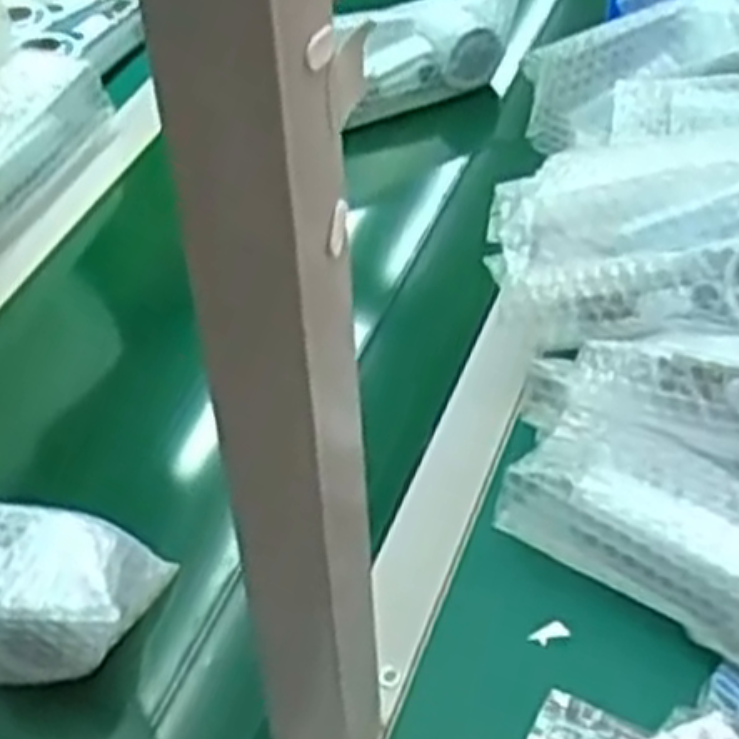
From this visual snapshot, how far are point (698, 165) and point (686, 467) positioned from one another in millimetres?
167

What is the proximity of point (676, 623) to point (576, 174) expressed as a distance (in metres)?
0.260

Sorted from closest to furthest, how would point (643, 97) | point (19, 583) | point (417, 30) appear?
point (19, 583)
point (643, 97)
point (417, 30)

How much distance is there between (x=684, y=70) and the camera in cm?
79.7

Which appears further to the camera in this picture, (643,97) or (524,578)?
(643,97)

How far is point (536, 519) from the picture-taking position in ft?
2.116

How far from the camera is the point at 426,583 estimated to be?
75.9 centimetres

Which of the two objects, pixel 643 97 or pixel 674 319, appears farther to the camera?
pixel 643 97

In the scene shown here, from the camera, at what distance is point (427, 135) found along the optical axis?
0.987m

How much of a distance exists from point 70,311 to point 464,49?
1.265 feet

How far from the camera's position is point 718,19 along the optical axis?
787 millimetres

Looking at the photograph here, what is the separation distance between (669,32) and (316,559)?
1.651ft

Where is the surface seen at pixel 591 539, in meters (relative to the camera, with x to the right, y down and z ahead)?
(0.112, 0.085, 0.626)

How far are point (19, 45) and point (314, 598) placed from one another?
1.917 ft

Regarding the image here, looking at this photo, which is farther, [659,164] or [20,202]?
[20,202]

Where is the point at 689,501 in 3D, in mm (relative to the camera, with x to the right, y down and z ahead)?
(161, 66, 623)

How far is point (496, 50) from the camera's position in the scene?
0.976m

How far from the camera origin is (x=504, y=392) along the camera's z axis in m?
0.708

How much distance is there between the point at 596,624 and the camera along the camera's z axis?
0.646 meters

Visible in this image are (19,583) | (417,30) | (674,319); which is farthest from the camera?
(417,30)

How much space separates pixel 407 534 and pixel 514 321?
14.6 centimetres

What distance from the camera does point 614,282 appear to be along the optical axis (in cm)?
68.1

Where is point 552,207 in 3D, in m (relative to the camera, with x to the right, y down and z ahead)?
(0.109, -0.096, 0.727)
